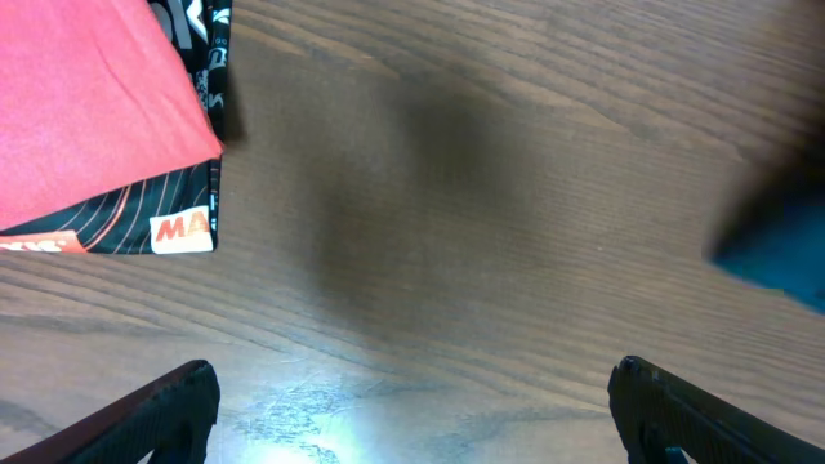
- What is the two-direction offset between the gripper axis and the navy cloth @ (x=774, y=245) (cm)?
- Right: 24.2 centimetres, down: 5.8 centimetres
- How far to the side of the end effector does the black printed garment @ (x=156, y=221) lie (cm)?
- Left: 14.2 centimetres
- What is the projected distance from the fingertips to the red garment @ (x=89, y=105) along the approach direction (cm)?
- About 11.8 centimetres
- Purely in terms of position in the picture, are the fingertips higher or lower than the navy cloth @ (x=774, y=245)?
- Lower
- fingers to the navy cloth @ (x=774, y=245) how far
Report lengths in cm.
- About 30.5 centimetres
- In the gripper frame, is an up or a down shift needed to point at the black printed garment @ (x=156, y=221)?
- Down
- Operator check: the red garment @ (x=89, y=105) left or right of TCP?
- Left
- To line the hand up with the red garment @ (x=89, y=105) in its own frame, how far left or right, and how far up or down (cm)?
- Left: 14.4 centimetres, up: 4.2 centimetres
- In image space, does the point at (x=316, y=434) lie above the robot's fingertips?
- No
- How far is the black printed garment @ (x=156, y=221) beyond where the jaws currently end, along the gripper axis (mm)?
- About 138 millimetres
